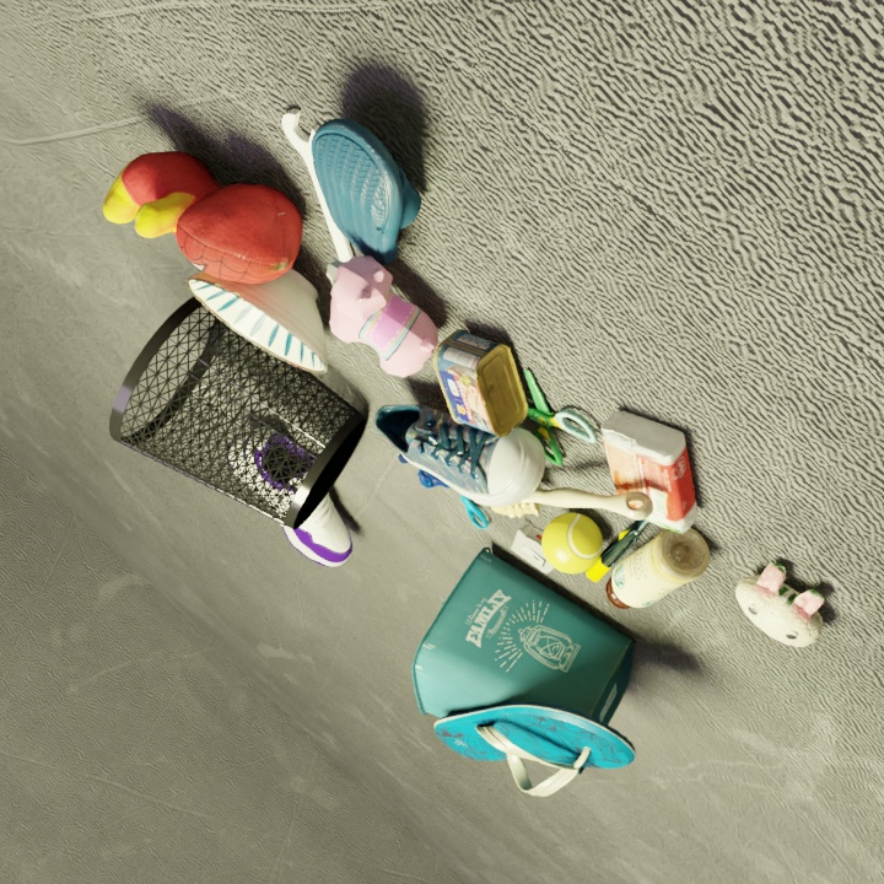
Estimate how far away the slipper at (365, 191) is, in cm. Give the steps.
Opposite edges: (311, 138), (396, 254)
True size across the line of sight ≈ 12.6 cm
Apparent size = √((396 − 311)² + (254 − 138)²) = 144 px
Focal length ≈ 1130 px
Distance from the camera = focal length × true size ÷ apparent size = 1130 × 12.6 ÷ 144 = 98.9 cm
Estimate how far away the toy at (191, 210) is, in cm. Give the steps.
Opposite edges: (114, 182), (297, 256)
True size across the line of sight ≈ 20.1 cm
Apparent size = √((297 − 114)² + (256 − 182)²) = 197 px
Distance from the camera = focal length × true size ÷ apparent size = 1130 × 20.1 ÷ 197 = 115.3 cm
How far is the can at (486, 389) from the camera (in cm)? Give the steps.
Opposite edges: (481, 337), (481, 430)
True size across the line of sight ≈ 9.1 cm
Apparent size = 430 − 337 = 93 px
Distance from the camera = focal length × true size ÷ apparent size = 1130 × 9.1 ÷ 93 = 110.6 cm
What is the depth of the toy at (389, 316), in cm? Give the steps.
Opposite edges: (327, 274), (433, 350)
True size across the line of sight ≈ 12.5 cm
Apparent size = √((433 − 327)² + (350 − 274)²) = 130 px
Distance from the camera = focal length × true size ÷ apparent size = 1130 × 12.5 ÷ 130 = 108.7 cm
